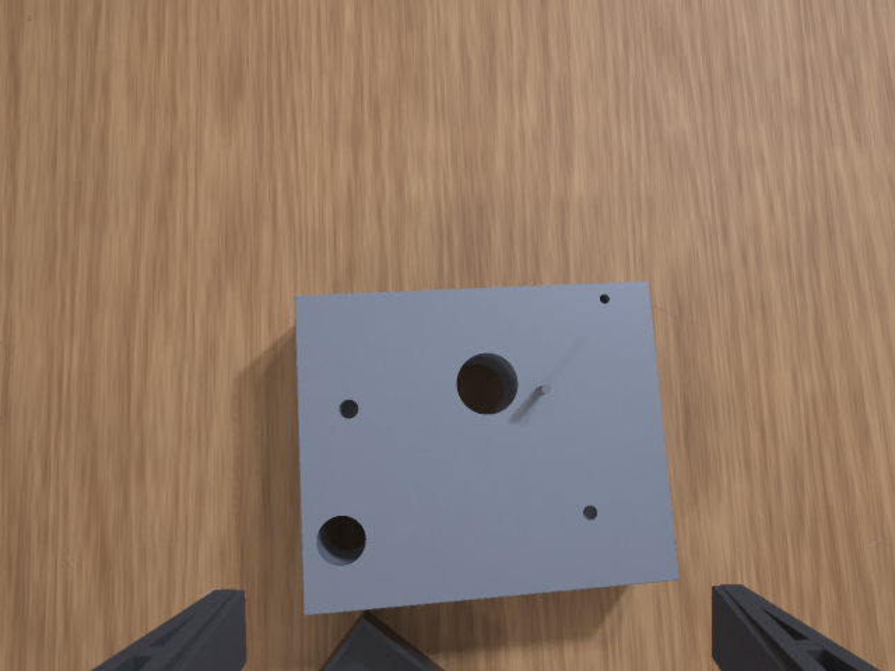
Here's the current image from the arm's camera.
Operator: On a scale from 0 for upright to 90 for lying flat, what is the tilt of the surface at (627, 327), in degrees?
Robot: 90
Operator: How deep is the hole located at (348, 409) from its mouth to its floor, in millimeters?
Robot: 14
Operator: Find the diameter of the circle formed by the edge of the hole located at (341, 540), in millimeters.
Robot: 23
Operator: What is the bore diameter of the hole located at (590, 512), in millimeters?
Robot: 7
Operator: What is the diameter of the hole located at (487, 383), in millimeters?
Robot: 31
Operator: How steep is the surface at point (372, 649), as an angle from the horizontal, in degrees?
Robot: 0
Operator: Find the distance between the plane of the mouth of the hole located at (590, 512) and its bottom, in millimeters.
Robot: 6
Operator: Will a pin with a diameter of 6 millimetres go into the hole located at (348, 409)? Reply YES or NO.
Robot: YES
